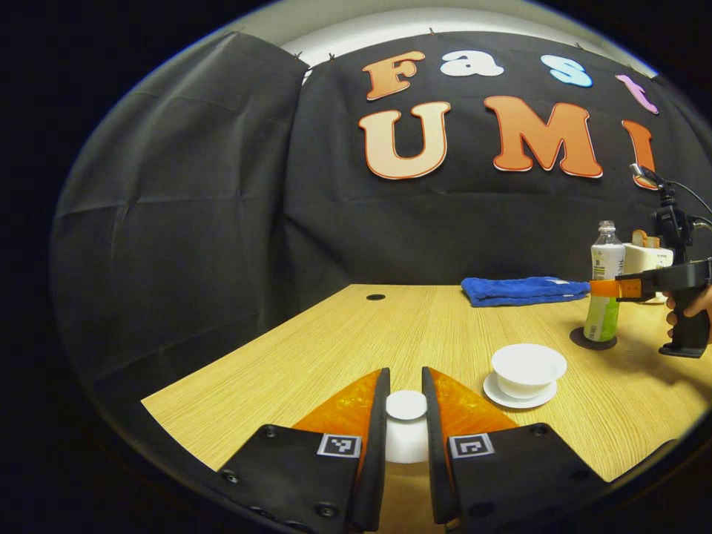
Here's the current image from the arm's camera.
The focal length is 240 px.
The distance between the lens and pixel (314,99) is 30.7 in.
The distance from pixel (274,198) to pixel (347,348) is 24.8 in.
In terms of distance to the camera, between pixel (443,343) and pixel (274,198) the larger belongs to pixel (274,198).
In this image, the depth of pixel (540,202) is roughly 20.2 in.
